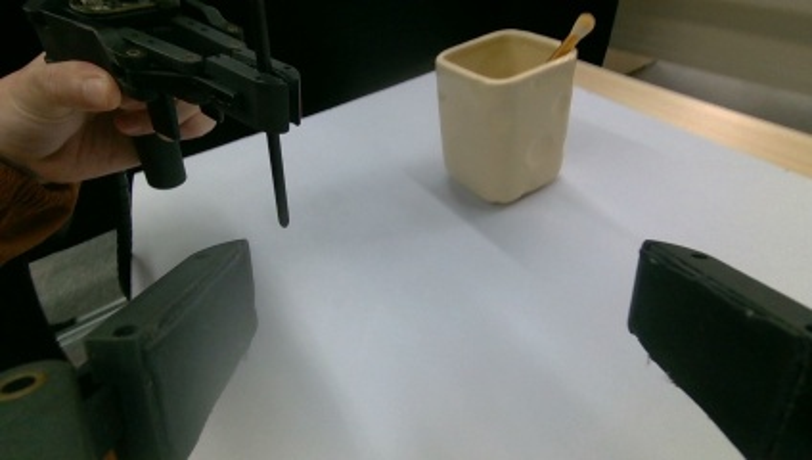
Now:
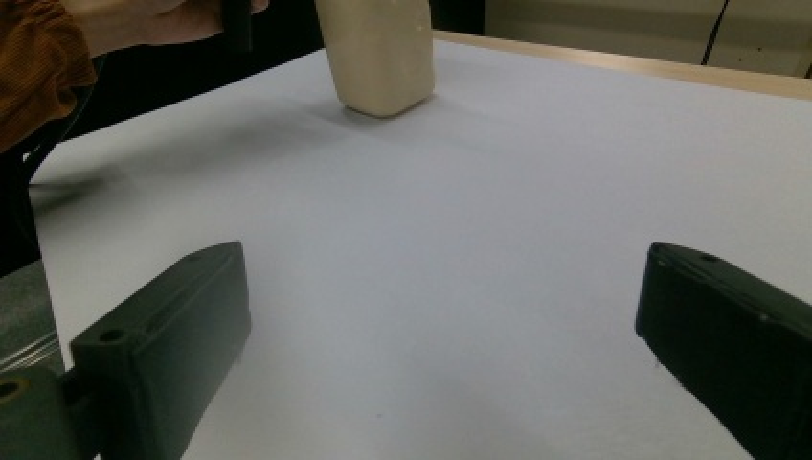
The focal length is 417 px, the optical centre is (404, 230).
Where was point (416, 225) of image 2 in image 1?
[522, 403]
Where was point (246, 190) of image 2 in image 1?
[334, 286]
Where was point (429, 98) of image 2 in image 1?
[551, 183]
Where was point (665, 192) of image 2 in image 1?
out of view
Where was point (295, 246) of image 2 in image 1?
[379, 395]
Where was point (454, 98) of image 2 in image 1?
[582, 188]
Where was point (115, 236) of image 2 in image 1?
hidden
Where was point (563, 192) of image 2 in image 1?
hidden
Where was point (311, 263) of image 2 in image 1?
[394, 431]
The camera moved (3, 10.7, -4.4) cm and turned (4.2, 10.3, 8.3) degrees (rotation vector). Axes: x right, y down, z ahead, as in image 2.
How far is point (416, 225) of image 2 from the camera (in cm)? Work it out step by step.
In image 1: (522, 403)
Lens distortion: small
Without the rotation = (522, 403) rotated by (-4.2, -10.3, -8.3) degrees = (472, 419)
Parallax in y = 419 − 225 = 194 px
Pixels from centre = 419 − 230 = 189 px
Depth = (focal length × move down − pixels from centre × move ahead) ÷ parallax = (417 × 10.7 − 189 × (-4.4)) ÷ 194 = (4461.9 − (-831.6)) ÷ 194 = 5293.5 ÷ 194 = 27.3 cm
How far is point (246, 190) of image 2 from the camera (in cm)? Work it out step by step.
In image 1: (334, 286)
Lens distortion: small
Without the rotation = (334, 286) rotated by (-4.2, -10.3, -8.3) degrees = (264, 337)
Parallax in y = 337 − 190 = 147 px
Pixels from centre = 337 − 230 = 107 px
Depth = (focal length × move down − pixels from centre × move ahead) ÷ parallax = (417 × 10.7 − 107 × (-4.4)) ÷ 147 = (4461.9 − (-470.8)) ÷ 147 = 4932.7 ÷ 147 = 33.6 cm
